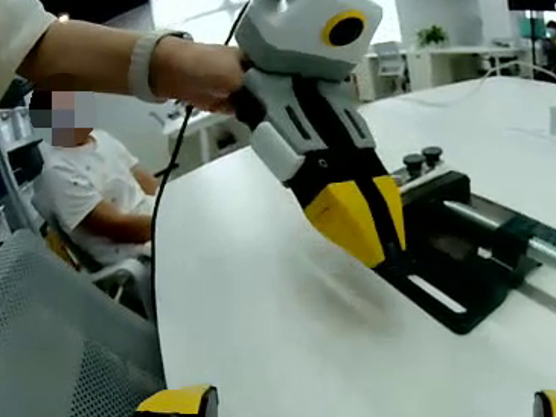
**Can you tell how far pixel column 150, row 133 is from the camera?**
Roughly 3.99 metres

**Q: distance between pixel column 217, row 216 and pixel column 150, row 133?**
Roughly 4.04 metres

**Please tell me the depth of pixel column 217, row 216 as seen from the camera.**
Roughly 0.43 metres

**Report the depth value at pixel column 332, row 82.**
Roughly 0.22 metres

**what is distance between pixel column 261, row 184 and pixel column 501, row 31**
Roughly 4.94 metres

